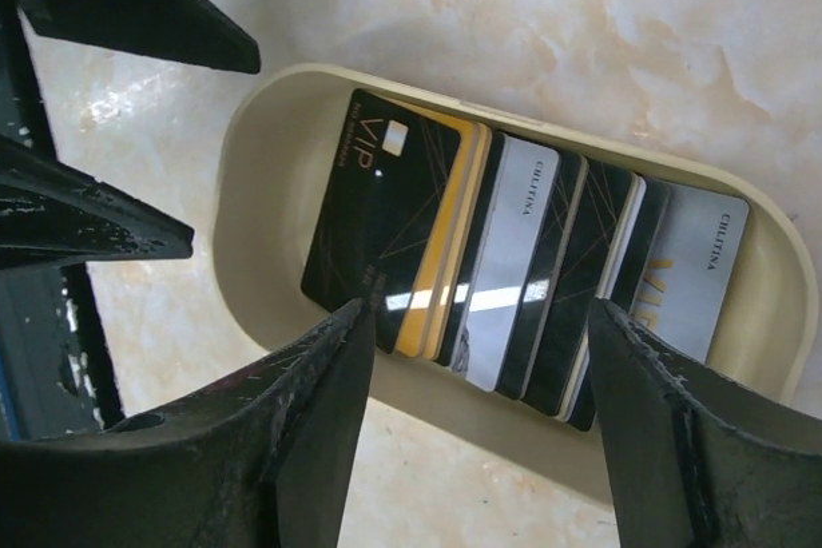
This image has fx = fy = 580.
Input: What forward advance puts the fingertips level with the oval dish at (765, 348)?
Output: approximately 0.9 cm
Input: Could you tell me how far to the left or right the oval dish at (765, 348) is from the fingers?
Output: 9.0 cm to the right
